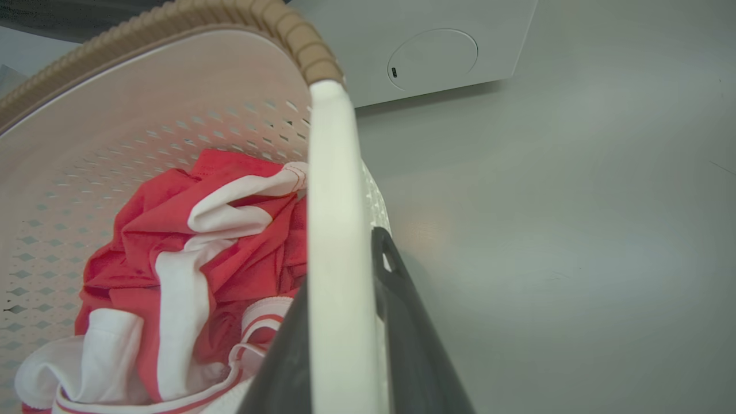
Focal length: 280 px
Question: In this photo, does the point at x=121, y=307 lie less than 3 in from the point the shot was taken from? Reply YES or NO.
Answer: NO

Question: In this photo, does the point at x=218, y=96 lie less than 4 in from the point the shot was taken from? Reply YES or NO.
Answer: NO

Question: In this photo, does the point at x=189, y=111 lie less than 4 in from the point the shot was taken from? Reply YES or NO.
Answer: NO

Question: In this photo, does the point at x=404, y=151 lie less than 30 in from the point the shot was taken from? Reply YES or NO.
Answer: YES

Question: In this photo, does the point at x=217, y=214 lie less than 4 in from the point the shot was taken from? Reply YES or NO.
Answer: NO

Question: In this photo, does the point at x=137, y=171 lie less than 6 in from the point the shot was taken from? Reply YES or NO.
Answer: NO

